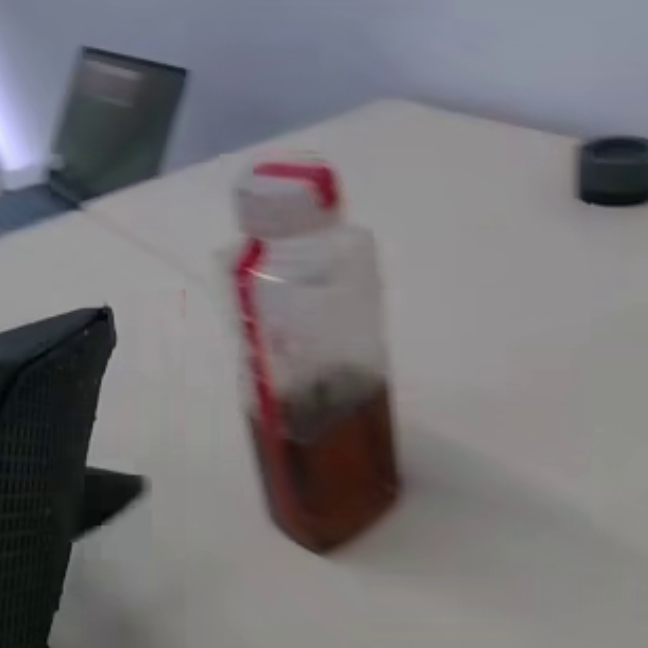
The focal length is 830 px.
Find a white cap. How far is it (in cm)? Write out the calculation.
Pixel: (290, 193)
Endpoints: (237, 205), (339, 188)
Size in pixels = sqrt((339 - 237)**2 + (205 - 188)**2) = 103 px
Physical size ~ 3.8 cm
Depth = focal length * physical size / size in pixels = 830 * 3.8 / 103 = 30.6 cm
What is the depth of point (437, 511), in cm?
34.6
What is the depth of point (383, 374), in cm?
33.8
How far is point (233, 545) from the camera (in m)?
0.34
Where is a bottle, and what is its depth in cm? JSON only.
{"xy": [305, 267], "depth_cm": 29.9}
